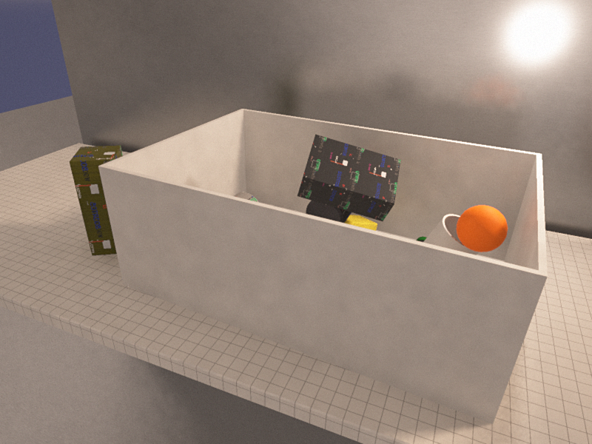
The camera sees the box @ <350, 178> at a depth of 72.3 cm.
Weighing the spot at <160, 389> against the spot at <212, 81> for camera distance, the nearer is the spot at <212, 81>.
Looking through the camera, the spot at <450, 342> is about 50.1 cm away.
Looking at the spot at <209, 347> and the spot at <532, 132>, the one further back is the spot at <532, 132>.
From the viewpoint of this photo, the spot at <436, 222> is 86.5 cm away.
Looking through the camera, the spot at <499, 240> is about 58.9 cm away.
